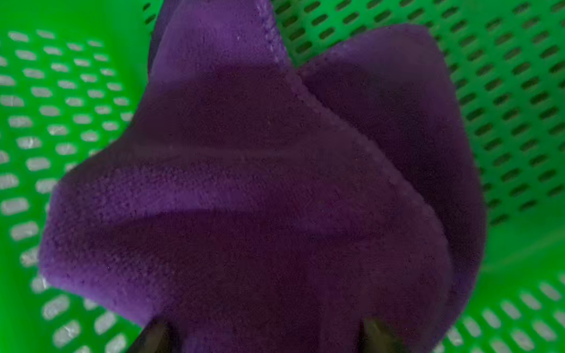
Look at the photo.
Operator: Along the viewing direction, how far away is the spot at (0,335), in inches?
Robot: 3.7
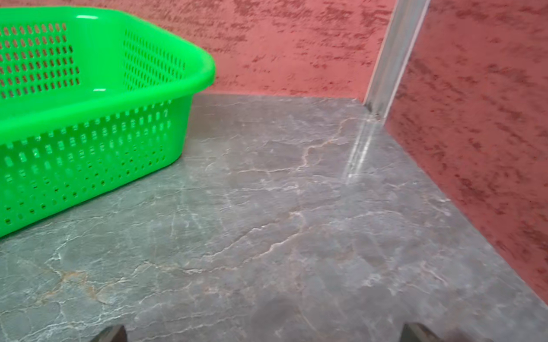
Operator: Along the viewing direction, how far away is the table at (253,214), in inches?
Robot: 10.4
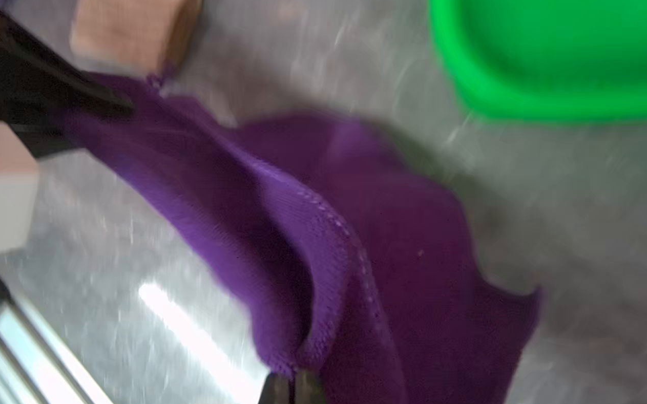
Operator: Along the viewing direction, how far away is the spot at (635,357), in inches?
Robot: 10.4
